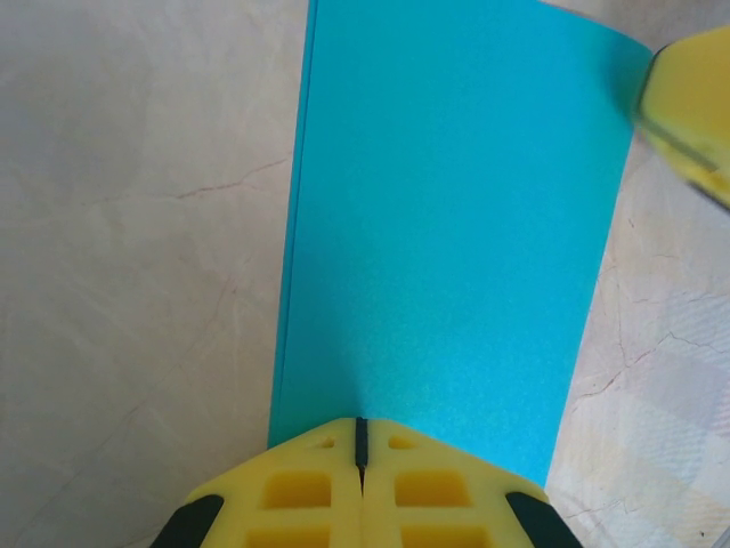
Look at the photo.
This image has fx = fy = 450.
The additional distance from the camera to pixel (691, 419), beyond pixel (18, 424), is 184mm.
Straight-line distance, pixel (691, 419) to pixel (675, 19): 214mm.
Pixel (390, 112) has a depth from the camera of 77mm.
